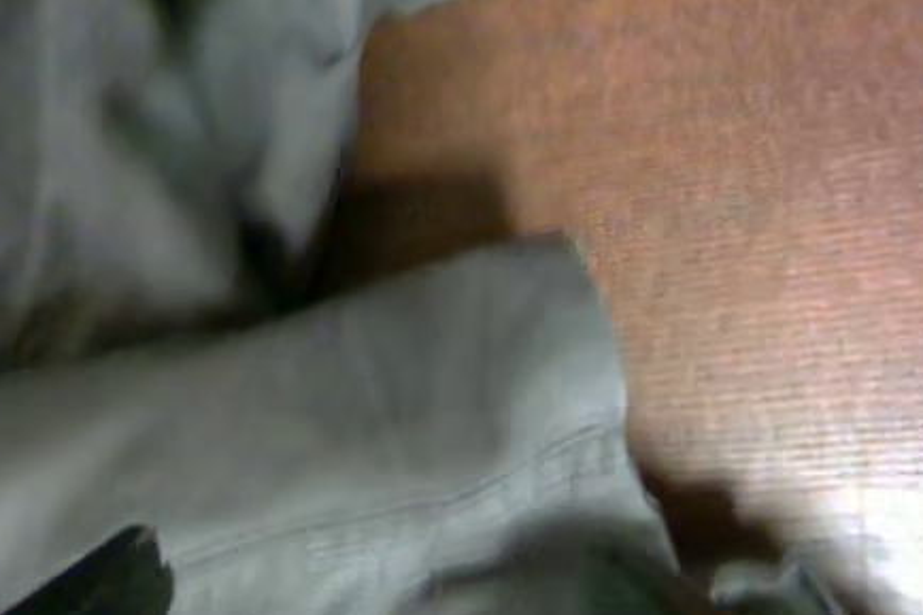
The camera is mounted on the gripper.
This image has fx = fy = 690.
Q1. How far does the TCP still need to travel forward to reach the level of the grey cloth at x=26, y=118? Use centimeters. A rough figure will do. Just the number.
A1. 5

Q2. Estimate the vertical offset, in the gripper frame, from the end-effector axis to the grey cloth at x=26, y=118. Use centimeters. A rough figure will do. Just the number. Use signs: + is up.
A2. 5

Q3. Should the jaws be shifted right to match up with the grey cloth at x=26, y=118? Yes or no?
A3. No.

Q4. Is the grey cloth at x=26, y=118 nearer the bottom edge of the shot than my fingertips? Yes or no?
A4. No.

